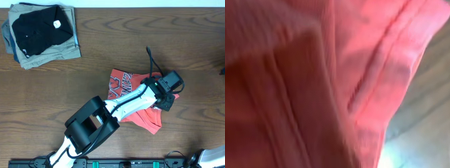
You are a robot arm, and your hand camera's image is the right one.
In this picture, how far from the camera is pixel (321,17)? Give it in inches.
3.9 inches

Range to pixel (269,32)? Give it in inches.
3.6 inches

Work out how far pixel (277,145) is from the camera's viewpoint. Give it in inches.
3.8 inches

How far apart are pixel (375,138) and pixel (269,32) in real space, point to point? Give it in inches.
2.4 inches

